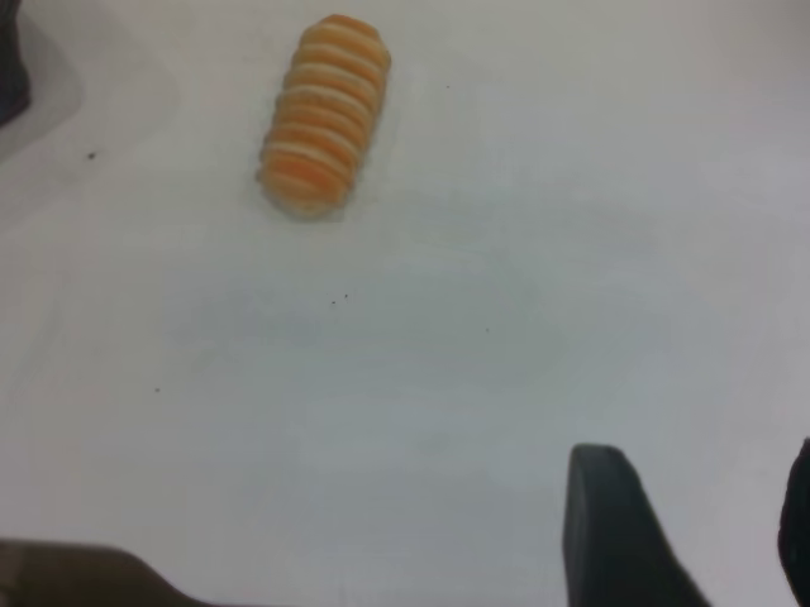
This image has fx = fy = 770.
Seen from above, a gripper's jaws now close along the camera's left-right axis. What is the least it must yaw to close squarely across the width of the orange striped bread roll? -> 9°
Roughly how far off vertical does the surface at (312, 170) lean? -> 70°
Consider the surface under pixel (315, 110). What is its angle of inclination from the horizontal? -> 2°
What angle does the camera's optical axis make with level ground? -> 64°
